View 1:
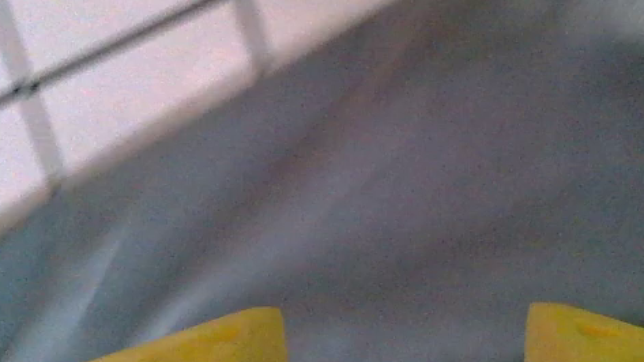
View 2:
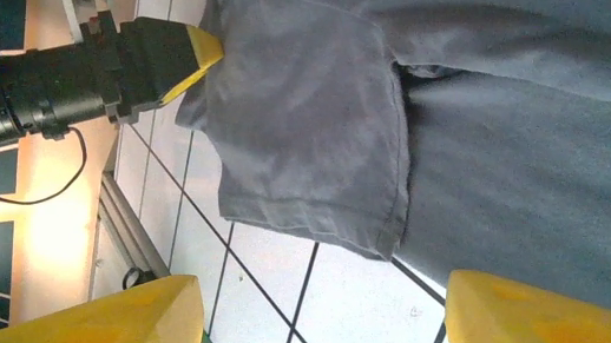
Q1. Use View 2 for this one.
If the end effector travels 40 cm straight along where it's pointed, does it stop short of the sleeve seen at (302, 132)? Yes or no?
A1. No.

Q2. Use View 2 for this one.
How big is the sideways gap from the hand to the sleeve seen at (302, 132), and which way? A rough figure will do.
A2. For the sleeve seen at (302, 132): 1 cm to the left.

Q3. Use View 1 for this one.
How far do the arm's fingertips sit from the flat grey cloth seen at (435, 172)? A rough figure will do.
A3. 6 cm, roughly.

